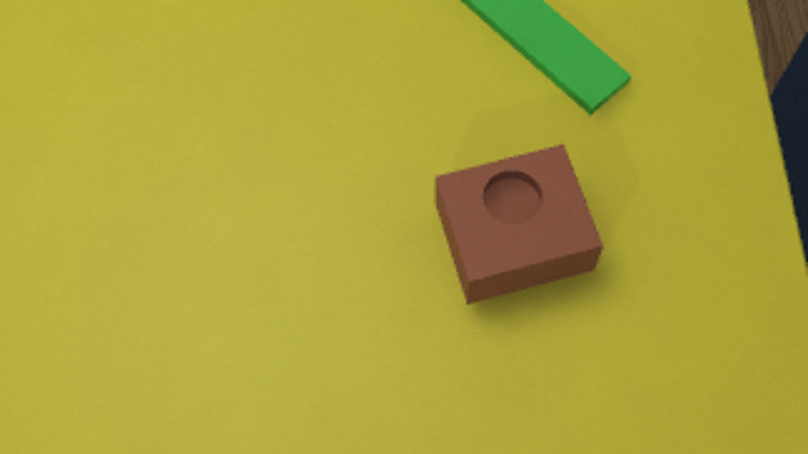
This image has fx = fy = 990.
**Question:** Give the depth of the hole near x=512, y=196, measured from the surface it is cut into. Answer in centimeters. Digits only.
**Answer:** 0.9

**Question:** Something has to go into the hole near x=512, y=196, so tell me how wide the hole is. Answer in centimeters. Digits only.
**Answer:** 3.2

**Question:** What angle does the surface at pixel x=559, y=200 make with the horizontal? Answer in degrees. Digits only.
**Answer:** 0

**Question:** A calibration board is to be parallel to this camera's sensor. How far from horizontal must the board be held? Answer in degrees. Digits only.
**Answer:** 25

